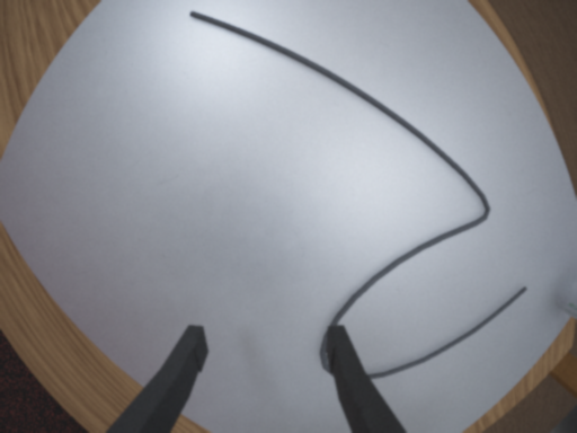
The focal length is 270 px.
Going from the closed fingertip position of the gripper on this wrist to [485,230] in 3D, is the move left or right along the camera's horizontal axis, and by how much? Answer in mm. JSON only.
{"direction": "right", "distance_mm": 149}

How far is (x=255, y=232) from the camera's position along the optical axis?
5.88 inches

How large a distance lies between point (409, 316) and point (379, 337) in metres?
0.026

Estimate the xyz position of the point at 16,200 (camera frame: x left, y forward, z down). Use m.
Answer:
(0.226, 0.139, -0.014)

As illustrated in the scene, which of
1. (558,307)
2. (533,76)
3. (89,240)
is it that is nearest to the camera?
(89,240)

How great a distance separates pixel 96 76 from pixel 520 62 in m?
0.318

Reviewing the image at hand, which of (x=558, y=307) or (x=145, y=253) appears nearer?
(x=145, y=253)

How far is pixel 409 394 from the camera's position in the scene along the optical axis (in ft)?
0.583

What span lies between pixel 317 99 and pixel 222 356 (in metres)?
0.175

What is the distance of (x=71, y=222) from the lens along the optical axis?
0.474 ft

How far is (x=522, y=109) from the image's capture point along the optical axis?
139 millimetres

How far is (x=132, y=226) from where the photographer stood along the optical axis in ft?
0.481

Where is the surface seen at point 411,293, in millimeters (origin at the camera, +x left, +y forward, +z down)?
(-82, 160, 51)

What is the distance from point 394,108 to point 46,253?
0.268 m

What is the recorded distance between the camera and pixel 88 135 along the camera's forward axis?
135 millimetres

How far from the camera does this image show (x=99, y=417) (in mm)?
181

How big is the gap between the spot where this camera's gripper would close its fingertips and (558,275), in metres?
0.289

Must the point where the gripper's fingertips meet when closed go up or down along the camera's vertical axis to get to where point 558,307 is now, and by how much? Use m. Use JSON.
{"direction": "down", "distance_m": 0.044}

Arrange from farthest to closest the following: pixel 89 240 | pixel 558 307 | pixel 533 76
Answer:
pixel 533 76 → pixel 558 307 → pixel 89 240

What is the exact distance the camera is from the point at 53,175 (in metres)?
0.138

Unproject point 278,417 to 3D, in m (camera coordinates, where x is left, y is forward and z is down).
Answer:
(0.008, 0.177, 0.165)

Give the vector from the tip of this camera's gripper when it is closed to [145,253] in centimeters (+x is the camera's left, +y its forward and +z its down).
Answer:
(7.9, 4.3, -3.1)

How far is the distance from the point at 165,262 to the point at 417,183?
161 mm

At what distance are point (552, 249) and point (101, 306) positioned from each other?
0.385 m

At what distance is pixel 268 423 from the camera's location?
17.8 centimetres
